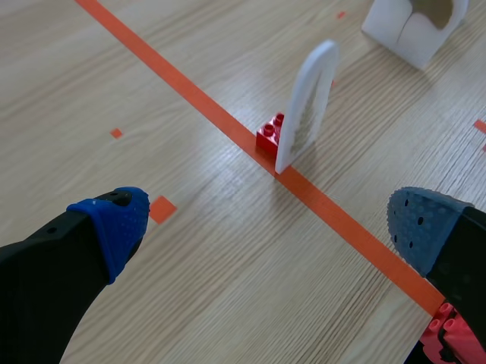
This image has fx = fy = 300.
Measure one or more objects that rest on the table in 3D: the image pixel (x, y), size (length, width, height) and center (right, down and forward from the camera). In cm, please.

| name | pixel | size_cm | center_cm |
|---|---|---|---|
| white curved block | [307, 107] | [5.5, 1.8, 10.7] | [4.7, -4.9, 23.0] |

